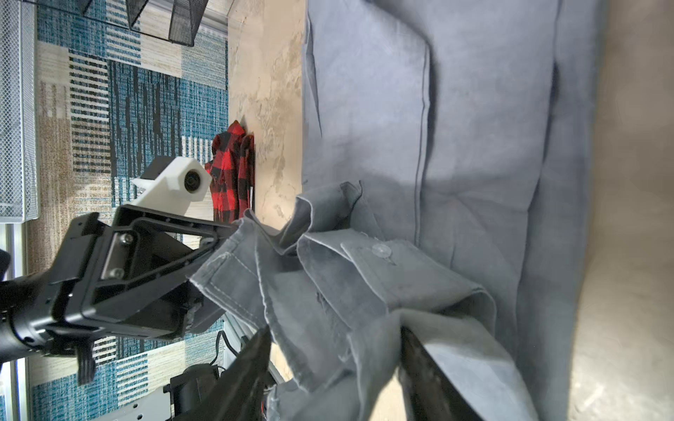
is the surface at column 355, row 125 nearer to camera compared to the surface at column 444, row 131
Format: JSON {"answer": false}
Could you work out the distance between the surface at column 149, row 105 and the surface at column 355, row 125? Give it in cm. Format: JSON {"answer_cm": 64.4}
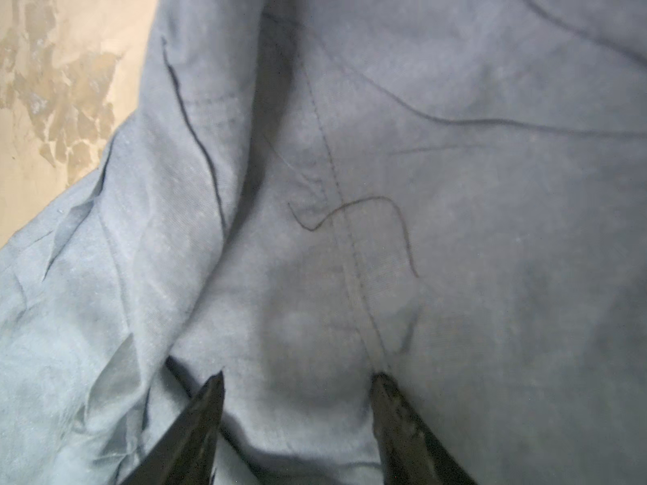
is the surface at column 111, row 232 nearer to camera compared to the surface at column 30, row 247
Format: JSON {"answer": true}
Could you work out the distance between the surface at column 62, row 229 and the surface at column 571, row 451? Give it in cm. Format: JSON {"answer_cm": 25.6}
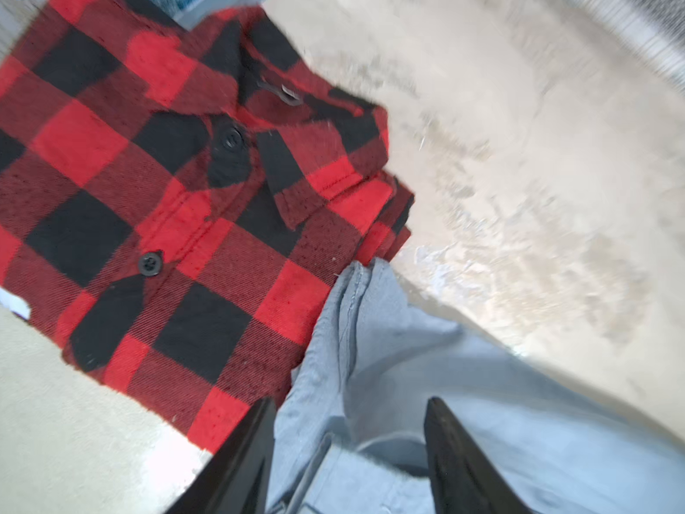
is the surface at column 324, row 26 nearer to camera compared to the surface at column 502, row 497
Format: JSON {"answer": false}
Could you work out the distance between the surface at column 364, row 226 and the surface at column 322, row 272? Give it in cm. Format: JSON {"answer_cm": 3.9}
